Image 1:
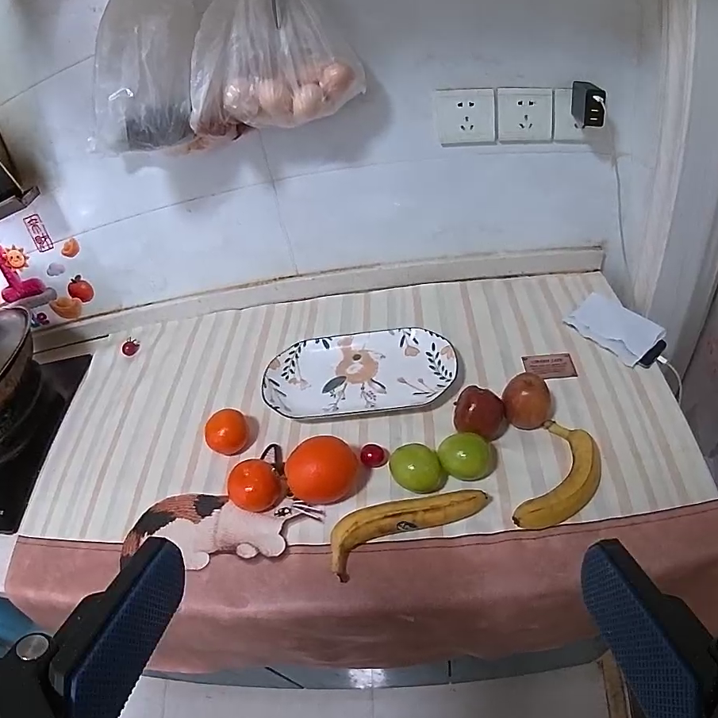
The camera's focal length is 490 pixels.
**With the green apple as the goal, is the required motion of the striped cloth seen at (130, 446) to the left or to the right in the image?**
right

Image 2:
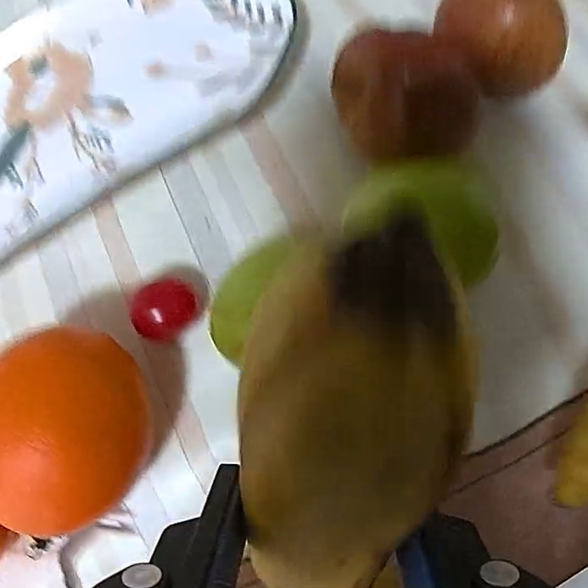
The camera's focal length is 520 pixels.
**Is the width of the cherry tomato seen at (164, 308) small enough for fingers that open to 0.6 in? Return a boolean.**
false

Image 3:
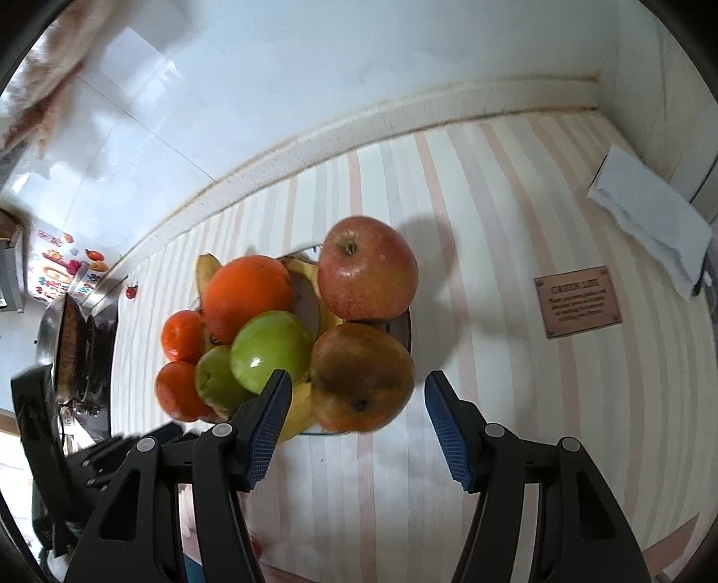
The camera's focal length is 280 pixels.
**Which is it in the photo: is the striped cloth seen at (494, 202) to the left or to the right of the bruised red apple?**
right

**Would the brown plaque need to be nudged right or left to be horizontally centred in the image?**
left

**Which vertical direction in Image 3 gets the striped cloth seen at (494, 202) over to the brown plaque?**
down

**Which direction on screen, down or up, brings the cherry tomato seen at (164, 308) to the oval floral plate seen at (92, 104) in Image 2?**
up

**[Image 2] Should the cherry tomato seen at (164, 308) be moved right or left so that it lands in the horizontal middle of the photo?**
right

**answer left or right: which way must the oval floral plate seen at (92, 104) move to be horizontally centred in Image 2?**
right

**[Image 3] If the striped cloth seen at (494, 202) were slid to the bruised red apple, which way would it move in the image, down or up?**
down

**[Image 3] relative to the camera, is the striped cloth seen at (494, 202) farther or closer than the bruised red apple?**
farther

